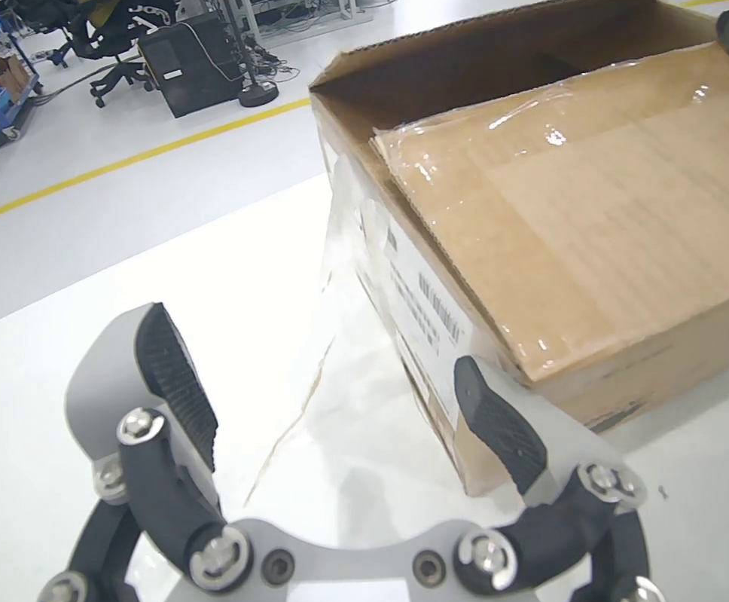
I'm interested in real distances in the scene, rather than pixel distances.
What is the direct line distance between the spot at pixel x=254, y=294 and the spot at pixel x=44, y=460?
around 23.0 cm
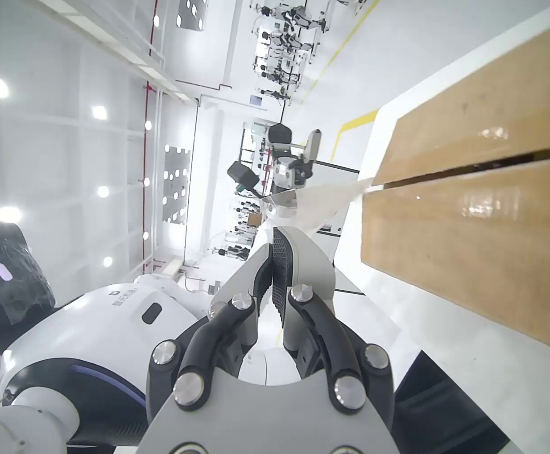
What is the direct line distance between the spot at pixel x=330, y=248 and the box at x=458, y=226?
around 102.6 cm
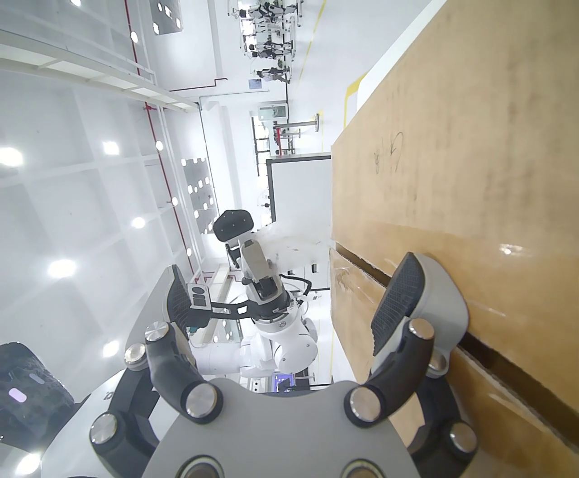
What is the direct line distance between the spot at pixel x=290, y=168 and the spot at pixel x=58, y=392?
around 97.7 cm
